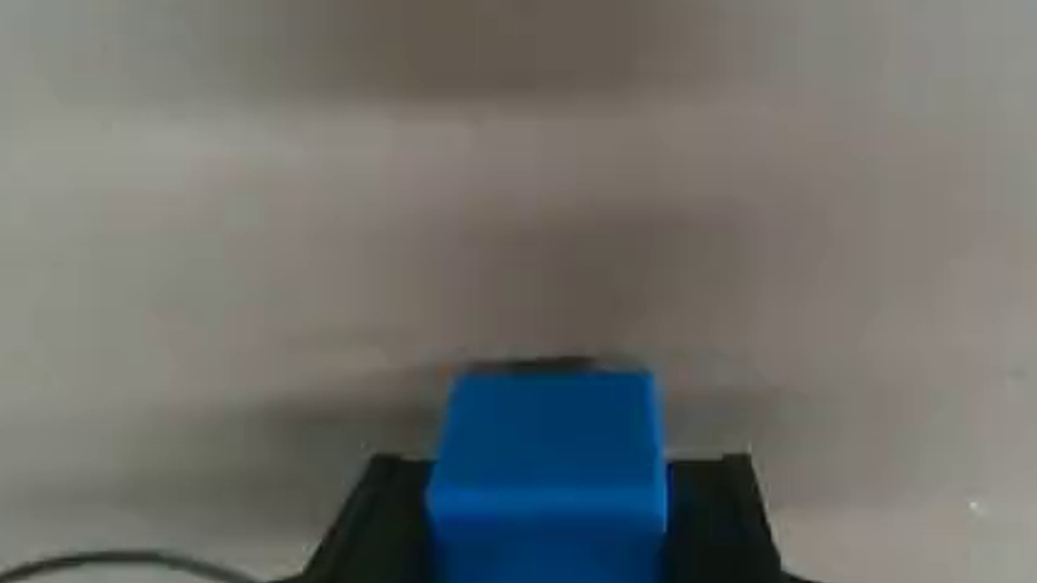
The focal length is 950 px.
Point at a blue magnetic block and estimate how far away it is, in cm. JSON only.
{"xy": [550, 525], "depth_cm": 12.5}
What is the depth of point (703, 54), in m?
0.158
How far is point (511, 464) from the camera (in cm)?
13.2
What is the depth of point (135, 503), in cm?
17.2
